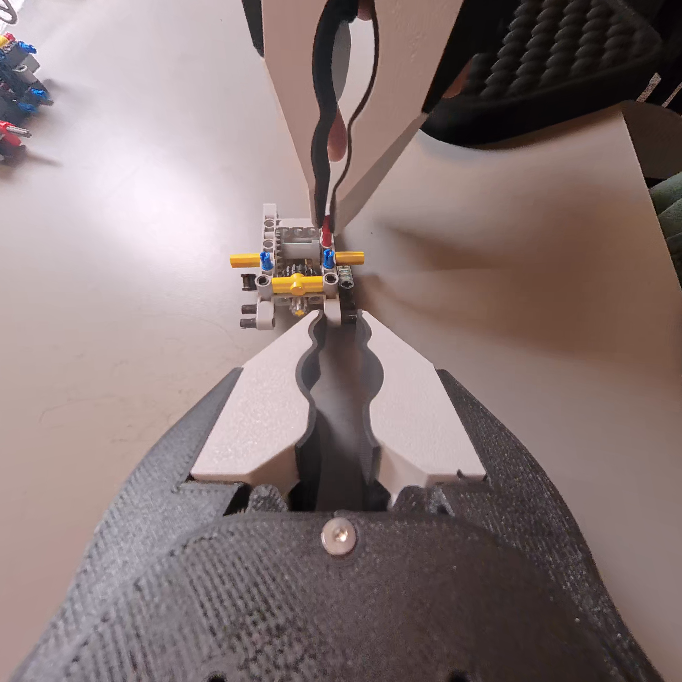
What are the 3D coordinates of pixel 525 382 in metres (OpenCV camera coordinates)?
(0.094, 0.021, 0.146)

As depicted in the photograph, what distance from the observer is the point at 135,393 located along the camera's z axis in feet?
0.497

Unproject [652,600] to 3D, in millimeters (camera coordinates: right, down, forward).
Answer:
(127, 105, 116)

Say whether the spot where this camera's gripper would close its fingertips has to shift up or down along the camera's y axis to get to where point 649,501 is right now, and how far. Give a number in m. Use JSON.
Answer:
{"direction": "down", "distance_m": 0.086}

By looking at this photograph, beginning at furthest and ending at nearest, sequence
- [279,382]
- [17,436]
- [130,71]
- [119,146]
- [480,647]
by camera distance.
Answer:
[130,71], [119,146], [17,436], [279,382], [480,647]

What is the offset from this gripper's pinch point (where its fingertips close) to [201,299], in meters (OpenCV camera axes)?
(-0.081, -0.010, 0.015)

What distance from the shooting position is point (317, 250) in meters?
0.153

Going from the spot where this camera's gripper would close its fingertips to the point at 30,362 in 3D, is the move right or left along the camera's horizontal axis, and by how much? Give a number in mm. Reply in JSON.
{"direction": "left", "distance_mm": 172}

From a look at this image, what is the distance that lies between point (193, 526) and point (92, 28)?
1.377ft

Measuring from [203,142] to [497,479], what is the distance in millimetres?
263

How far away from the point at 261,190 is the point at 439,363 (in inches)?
6.27

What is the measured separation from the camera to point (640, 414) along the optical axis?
0.456ft

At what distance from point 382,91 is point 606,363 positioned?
16.4 centimetres

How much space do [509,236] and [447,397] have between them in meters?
0.139

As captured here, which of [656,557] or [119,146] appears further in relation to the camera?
[119,146]

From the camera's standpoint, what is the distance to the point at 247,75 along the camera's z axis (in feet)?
0.751

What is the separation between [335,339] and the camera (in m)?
0.157

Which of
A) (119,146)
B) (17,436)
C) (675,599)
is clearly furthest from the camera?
(119,146)

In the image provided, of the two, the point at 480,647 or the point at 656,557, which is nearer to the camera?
the point at 480,647

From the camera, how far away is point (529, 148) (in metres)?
0.194

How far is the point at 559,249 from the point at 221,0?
363mm

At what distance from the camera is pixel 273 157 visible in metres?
0.200

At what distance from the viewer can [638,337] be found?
0.151 metres

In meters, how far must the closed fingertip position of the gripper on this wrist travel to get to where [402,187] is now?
0.102

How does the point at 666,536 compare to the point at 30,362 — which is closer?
the point at 666,536

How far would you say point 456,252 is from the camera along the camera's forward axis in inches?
6.76

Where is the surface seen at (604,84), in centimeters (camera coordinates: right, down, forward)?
(17.3, -16.9, 18.8)
